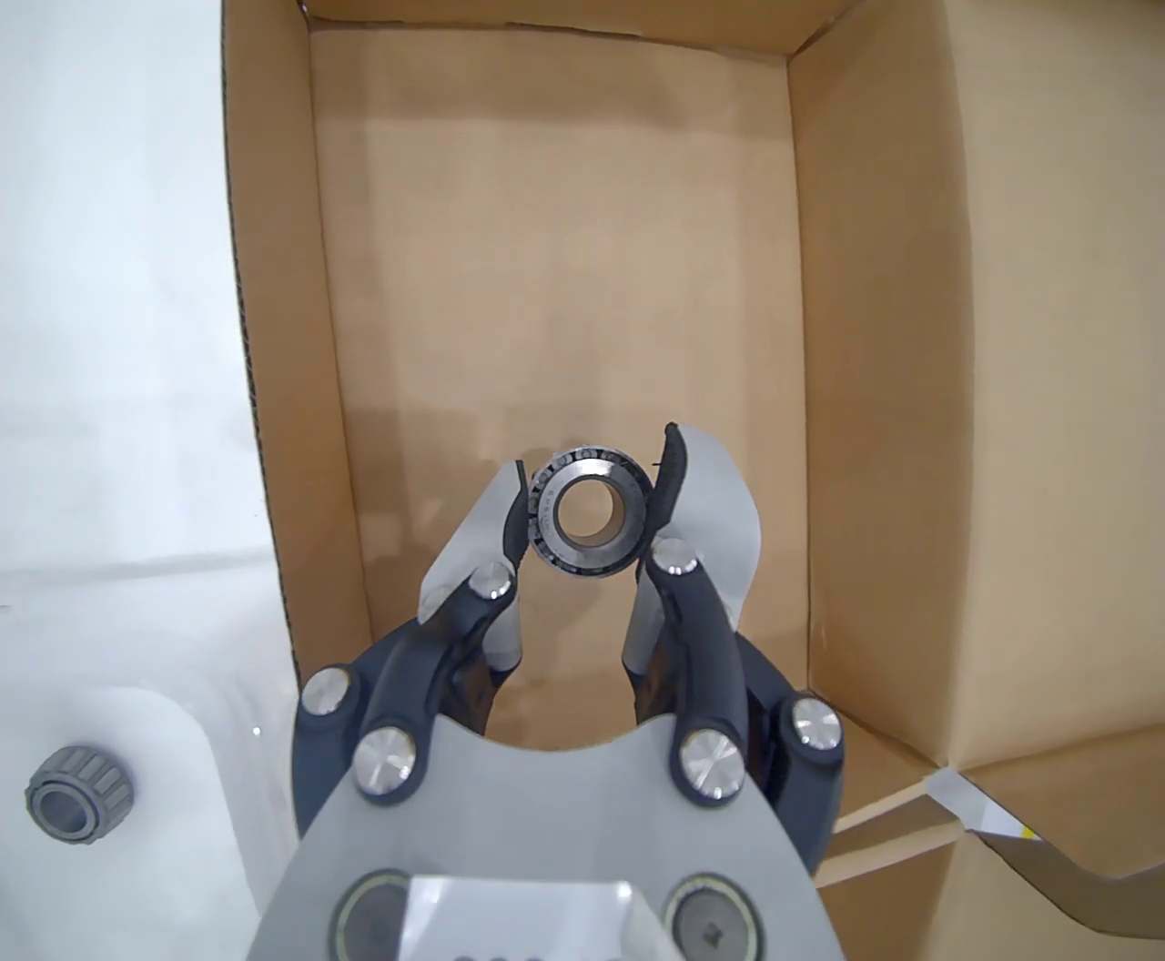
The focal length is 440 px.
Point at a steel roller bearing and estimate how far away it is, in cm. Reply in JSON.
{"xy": [612, 549], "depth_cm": 11.9}
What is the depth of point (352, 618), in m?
0.15
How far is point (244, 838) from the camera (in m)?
0.17
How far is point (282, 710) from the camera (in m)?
0.17
